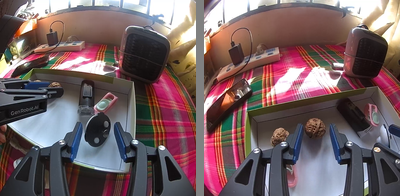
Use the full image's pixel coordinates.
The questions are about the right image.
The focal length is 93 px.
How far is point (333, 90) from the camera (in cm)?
19.0
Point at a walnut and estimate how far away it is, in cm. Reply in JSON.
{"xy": [314, 128], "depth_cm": 11.3}
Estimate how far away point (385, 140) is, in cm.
9.9
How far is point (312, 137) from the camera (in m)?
0.12
